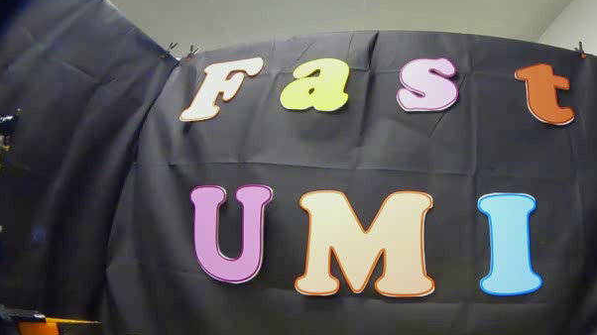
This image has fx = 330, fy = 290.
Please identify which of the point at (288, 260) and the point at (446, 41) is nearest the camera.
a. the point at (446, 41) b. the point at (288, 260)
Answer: b
